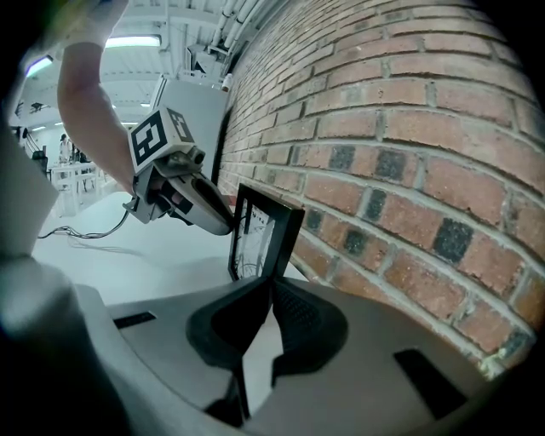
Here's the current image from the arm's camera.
The spot at (x=330, y=197) is how far from the camera?
1) 7.4 cm
2) 12.3 cm
3) 20.3 cm
4) 33.7 cm

3) 20.3 cm

Looking at this photo, what's the depth of the spot at (x=318, y=255)?
1) 125.5 cm
2) 22.0 cm
3) 39.3 cm
4) 70.2 cm

2) 22.0 cm

Which is further off, the spot at (x=329, y=135) or the spot at (x=225, y=117)?
1) the spot at (x=225, y=117)
2) the spot at (x=329, y=135)

1) the spot at (x=225, y=117)

